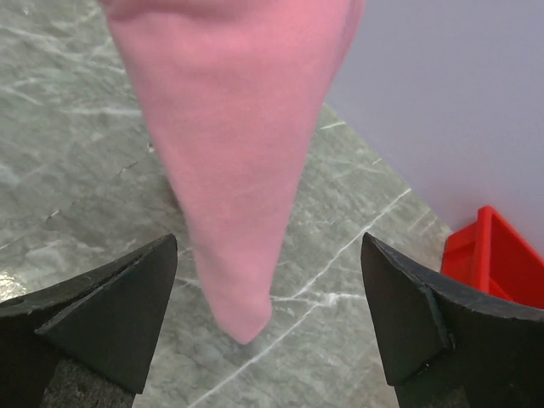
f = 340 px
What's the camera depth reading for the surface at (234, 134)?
About 143 mm.
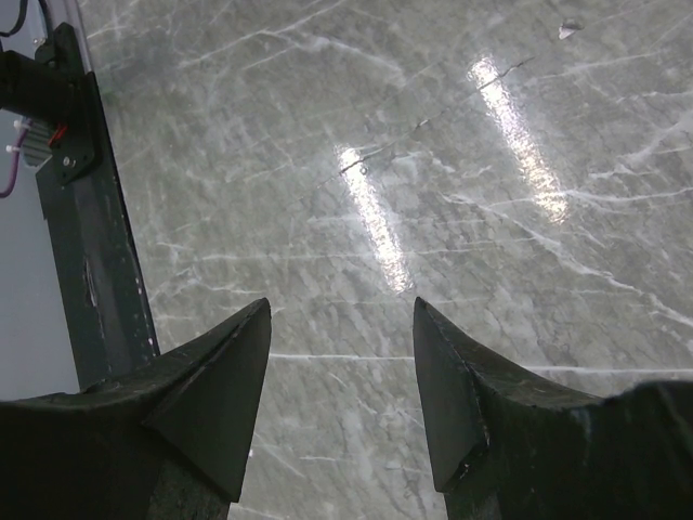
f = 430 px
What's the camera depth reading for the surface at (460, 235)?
About 287 mm.
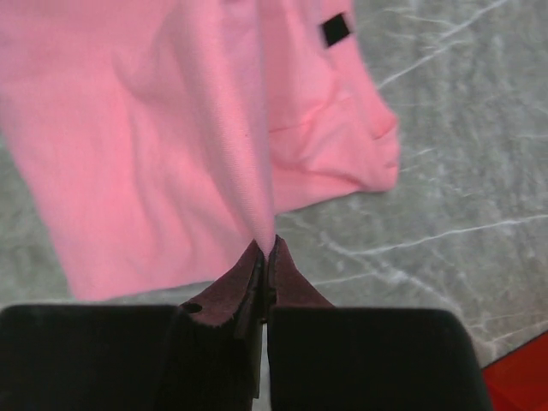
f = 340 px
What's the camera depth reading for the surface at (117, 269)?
About 215 mm.
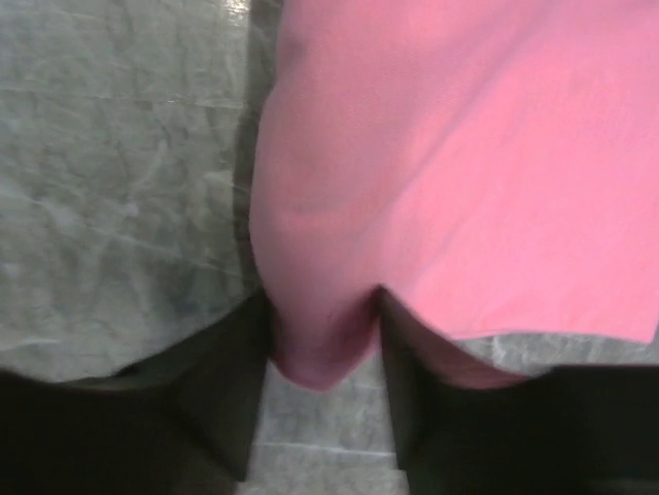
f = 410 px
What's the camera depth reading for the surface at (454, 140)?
About 135 mm.
